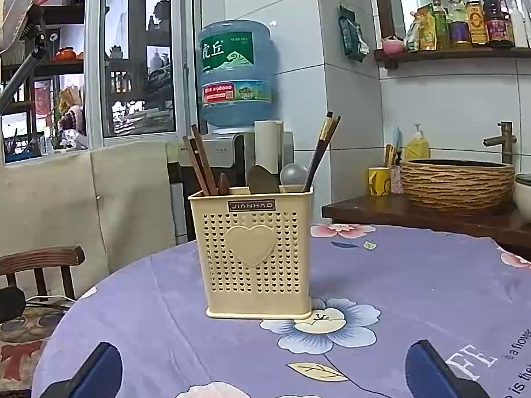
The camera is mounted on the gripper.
Width of the cream plastic utensil holder please. [cm]
Answer:
13.0
What distance is the cream plastic utensil holder from the camera at (cm)?
Answer:
40.4
Work out how far the cream plastic utensil holder at (254, 239) is from the woven basin at (450, 187). [cm]
Answer:
70.6
